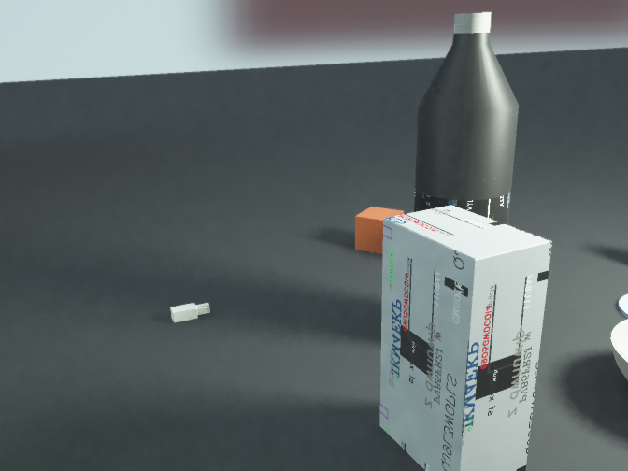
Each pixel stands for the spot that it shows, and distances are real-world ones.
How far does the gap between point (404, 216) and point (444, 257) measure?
0.209ft

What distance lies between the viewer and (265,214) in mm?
1036

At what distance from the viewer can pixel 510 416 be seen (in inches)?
16.06

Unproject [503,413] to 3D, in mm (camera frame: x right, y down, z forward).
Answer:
(125, 118, 403)

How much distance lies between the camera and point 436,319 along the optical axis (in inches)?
15.46

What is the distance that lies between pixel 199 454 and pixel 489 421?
0.215 metres

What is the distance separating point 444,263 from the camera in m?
0.376

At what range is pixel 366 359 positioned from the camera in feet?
1.914

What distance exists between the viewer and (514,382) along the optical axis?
40.0 cm

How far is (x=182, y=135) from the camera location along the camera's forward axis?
1.838 m

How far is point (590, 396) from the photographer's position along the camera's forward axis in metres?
0.522

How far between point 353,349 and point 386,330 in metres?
0.158

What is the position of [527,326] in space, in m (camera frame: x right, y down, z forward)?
(0.136, 0.058, 0.389)

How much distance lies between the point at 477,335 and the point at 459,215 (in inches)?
3.78

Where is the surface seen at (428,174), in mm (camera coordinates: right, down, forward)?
(104, -56, 552)

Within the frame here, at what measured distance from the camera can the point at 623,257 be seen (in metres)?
0.818

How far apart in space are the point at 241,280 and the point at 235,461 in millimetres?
340
